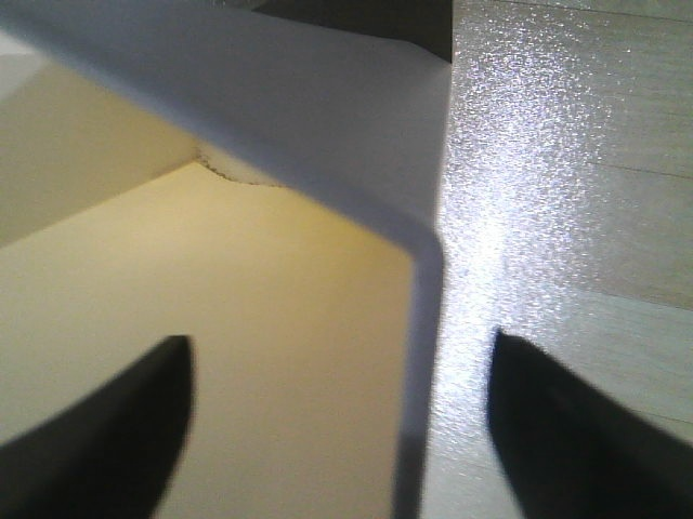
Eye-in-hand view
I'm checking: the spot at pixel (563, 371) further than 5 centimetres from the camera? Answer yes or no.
Yes
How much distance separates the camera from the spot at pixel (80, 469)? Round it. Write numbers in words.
Seven centimetres
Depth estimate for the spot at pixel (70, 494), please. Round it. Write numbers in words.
Six centimetres
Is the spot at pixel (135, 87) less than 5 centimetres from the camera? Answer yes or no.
No
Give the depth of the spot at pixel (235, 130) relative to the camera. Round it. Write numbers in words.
Nine centimetres
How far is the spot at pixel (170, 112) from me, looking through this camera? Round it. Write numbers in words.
Eight centimetres
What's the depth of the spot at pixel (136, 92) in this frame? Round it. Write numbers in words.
Eight centimetres
